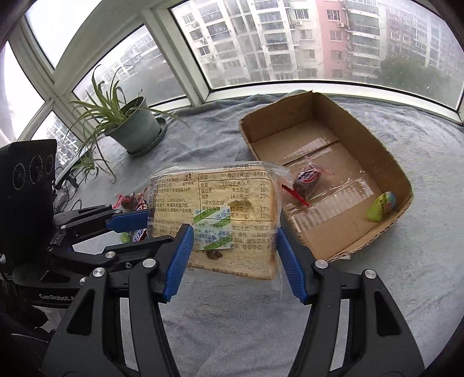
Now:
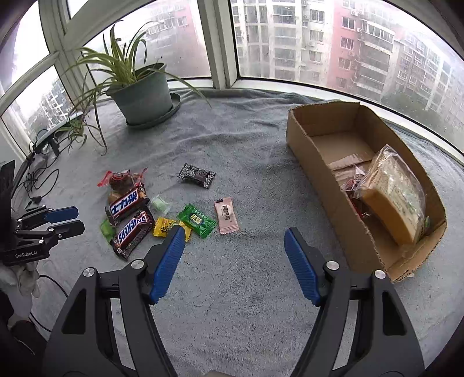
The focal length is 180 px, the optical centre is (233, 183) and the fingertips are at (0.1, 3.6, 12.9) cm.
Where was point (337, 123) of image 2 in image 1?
[295, 115]
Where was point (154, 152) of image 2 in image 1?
[151, 174]
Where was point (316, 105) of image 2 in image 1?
[270, 105]
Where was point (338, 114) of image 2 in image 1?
[294, 108]
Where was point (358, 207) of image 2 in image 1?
[304, 198]
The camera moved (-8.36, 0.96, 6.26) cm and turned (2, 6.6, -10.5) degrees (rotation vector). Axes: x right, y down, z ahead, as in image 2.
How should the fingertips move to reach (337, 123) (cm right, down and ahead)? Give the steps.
In image 1: (295, 115)
Lens distortion: too large to triangulate
Estimated depth ≈ 26.2 cm
Right of the camera ≈ 18.3 cm
Down from the camera ≈ -10.6 cm
From the fingertips = (right, down, depth) - fingertips = (18.3, -10.6, 26.2) - (0.1, 3.6, 12.9) = (18.2, -14.2, 13.3) cm
Between the fingers? no
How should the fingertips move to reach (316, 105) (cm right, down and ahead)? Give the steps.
In image 1: (270, 105)
Lens distortion: too large to triangulate
Estimated depth ≈ 23.3 cm
Right of the camera ≈ 12.7 cm
Down from the camera ≈ -11.9 cm
From the fingertips = (right, down, depth) - fingertips = (12.7, -11.9, 23.3) - (0.1, 3.6, 12.9) = (12.6, -15.5, 10.4) cm
Between the fingers? no
